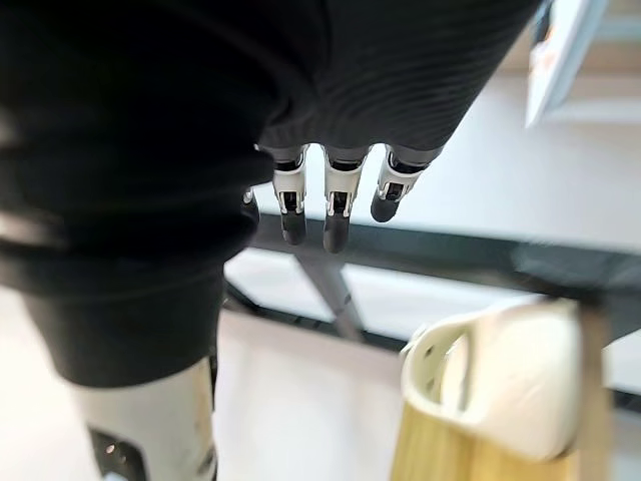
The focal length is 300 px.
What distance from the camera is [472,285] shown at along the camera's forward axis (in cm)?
18.3

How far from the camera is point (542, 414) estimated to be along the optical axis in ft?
0.54

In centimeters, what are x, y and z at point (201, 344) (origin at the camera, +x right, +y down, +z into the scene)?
(-2.3, 1.9, 6.4)

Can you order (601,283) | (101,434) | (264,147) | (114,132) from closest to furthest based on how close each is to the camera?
(114,132) < (101,434) < (264,147) < (601,283)

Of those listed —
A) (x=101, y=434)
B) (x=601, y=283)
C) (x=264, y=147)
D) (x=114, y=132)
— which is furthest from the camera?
(x=601, y=283)

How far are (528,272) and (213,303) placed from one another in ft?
0.59

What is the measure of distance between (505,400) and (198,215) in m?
0.20

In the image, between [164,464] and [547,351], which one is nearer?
[164,464]

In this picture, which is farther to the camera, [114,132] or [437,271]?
[437,271]

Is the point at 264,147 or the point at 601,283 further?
the point at 601,283

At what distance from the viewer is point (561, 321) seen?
171mm

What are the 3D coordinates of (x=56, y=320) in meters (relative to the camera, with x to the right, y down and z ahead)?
(-0.042, 0.011, 0.050)

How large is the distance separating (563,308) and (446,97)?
17.3cm

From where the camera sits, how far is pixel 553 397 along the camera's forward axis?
0.532ft

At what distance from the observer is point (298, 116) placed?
6.4cm

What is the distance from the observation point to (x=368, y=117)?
6.7 cm

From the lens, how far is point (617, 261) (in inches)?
6.48

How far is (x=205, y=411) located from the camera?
7.1 cm

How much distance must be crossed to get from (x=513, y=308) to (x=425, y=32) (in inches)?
7.36

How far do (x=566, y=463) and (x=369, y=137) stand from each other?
21.4 cm

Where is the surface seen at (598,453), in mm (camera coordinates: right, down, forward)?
(157, 110, 162)

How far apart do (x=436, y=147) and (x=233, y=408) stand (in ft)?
1.63

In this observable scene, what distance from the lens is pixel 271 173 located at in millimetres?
65
